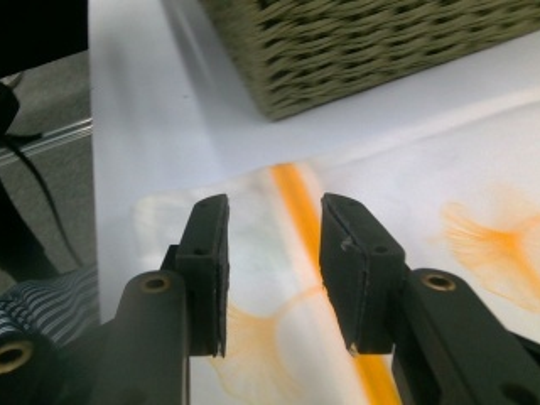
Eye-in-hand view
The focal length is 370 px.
Query: By what amount is the spot at pixel (237, 105) deeper than the spot at pixel (228, 368)? Answer in centimetres. Just the number.
Result: 9.2
Query: Along the optical axis, what's the offset from the spot at pixel (208, 282) to the spot at pixel (113, 183)? Answer in centimetres. Just the number.
Result: 14.9
Query: Depth reading at the spot at pixel (539, 306)? Answer in centimetres. Just the number.
Result: 15.9
Query: Which of the two, the spot at pixel (333, 95) or the spot at pixel (206, 336), is further from the camera?
Result: spot at pixel (333, 95)
